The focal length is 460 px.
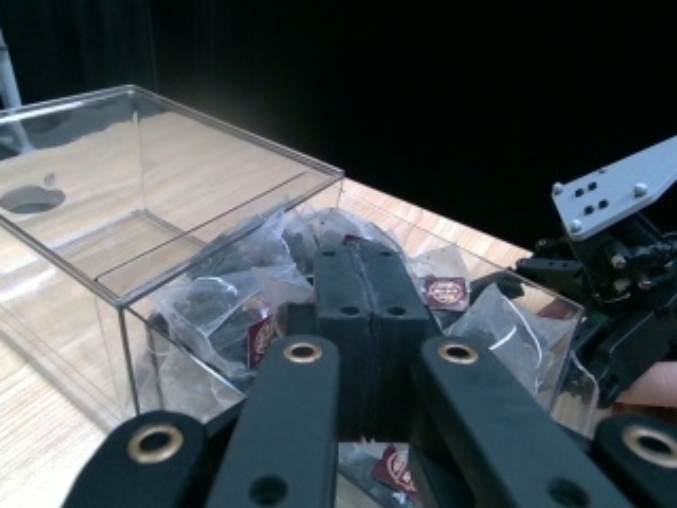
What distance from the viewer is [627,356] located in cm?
24.6

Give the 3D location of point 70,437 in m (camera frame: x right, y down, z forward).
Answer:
(-0.137, 0.093, 0.224)

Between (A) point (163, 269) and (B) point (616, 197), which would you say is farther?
(B) point (616, 197)

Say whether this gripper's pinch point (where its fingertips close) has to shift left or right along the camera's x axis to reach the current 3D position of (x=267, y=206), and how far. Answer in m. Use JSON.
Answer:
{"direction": "left", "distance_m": 0.038}

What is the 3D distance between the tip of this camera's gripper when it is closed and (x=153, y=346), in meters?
0.092

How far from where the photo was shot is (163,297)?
17.1cm

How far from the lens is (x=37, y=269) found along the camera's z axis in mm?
185

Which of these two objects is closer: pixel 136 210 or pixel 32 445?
pixel 32 445

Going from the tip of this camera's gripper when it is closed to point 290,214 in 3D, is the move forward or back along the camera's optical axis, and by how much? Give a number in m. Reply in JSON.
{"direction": "forward", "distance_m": 0.114}

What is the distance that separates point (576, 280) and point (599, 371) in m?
0.072

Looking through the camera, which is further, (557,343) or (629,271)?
(629,271)

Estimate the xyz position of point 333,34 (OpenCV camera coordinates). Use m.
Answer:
(-0.013, -0.445, 0.932)

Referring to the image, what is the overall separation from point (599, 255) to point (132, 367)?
0.236m

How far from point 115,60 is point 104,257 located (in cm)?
201.2

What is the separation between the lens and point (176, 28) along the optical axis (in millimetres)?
1224

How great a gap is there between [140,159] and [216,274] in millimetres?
224

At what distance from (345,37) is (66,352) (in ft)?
2.821

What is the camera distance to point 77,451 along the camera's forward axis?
21.9 cm

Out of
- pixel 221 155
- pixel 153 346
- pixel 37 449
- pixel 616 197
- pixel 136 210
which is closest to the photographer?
pixel 153 346

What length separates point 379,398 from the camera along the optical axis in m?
0.084

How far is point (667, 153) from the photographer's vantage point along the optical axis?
0.249 metres

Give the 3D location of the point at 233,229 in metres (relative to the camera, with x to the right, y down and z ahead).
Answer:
(-0.049, -0.011, 0.212)

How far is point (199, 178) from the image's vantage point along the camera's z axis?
33.3cm

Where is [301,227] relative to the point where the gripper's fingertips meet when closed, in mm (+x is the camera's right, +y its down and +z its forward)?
(-20, -21, 113)

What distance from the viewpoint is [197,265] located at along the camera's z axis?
0.184 m

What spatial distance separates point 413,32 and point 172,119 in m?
0.627

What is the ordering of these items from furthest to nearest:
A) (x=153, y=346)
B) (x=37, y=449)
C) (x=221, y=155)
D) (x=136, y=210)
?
(x=136, y=210), (x=221, y=155), (x=37, y=449), (x=153, y=346)
